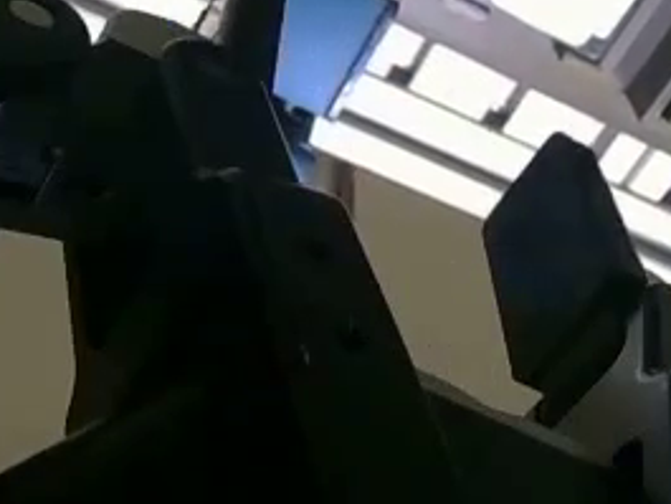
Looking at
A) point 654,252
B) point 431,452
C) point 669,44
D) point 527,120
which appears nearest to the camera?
point 431,452

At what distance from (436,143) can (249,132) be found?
0.874 ft

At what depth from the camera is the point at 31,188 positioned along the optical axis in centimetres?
10.3

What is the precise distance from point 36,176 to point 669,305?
0.243 feet

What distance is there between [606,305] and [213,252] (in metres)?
0.06

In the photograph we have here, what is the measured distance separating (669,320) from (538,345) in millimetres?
20

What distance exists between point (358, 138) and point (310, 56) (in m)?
0.19

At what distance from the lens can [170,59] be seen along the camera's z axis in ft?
0.37

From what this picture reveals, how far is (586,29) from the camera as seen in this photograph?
31.6 cm

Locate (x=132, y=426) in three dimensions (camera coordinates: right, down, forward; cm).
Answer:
(-1.5, 1.3, 7.9)

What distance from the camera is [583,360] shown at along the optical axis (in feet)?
0.41

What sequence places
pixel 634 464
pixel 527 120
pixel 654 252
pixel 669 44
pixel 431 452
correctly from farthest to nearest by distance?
pixel 654 252
pixel 527 120
pixel 669 44
pixel 634 464
pixel 431 452

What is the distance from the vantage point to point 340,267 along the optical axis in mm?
90

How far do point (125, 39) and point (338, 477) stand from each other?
66 mm

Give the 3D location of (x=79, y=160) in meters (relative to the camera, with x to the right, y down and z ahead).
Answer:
(-0.027, -0.010, 0.105)

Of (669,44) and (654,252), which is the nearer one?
(669,44)

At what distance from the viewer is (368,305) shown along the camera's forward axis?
8.8cm

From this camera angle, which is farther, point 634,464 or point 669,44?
point 669,44

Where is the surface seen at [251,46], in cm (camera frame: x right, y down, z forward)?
(-1.1, -2.6, 12.8)

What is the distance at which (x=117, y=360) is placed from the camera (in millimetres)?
99

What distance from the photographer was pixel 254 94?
0.375ft

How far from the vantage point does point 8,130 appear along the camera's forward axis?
98 mm
